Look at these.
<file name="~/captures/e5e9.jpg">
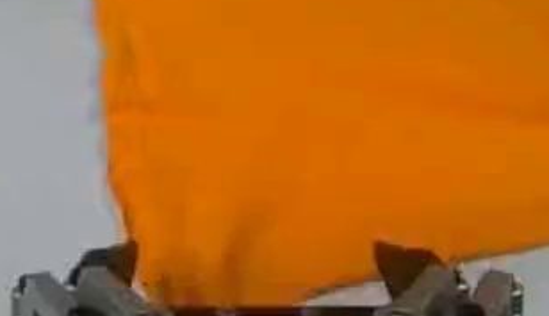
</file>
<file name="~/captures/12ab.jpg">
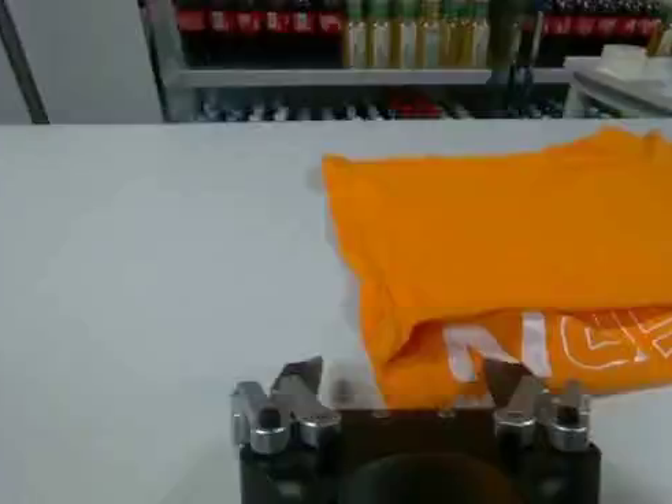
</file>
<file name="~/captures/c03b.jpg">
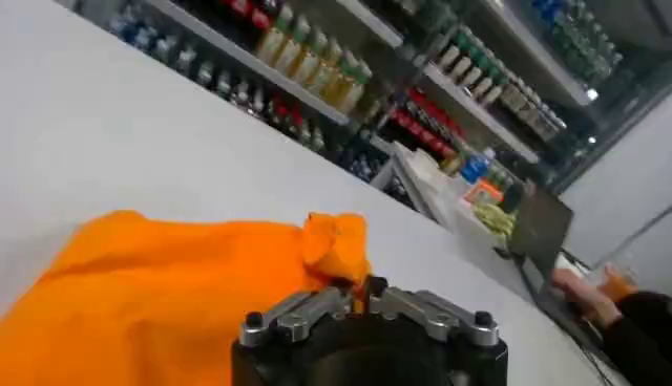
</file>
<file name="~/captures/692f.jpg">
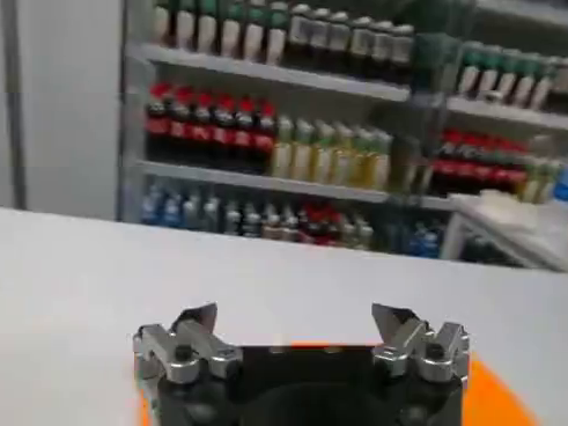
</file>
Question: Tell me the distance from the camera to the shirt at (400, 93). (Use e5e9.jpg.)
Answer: 39.5 cm

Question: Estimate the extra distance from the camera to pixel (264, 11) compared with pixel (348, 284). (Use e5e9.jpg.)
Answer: 21.3 cm

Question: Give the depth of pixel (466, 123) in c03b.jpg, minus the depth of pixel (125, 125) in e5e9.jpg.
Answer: 155.1 cm

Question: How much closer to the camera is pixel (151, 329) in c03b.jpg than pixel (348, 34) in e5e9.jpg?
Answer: 24.3 cm

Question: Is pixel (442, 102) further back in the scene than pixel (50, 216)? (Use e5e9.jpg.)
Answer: yes

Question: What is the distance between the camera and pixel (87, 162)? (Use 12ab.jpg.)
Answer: 52.8 cm

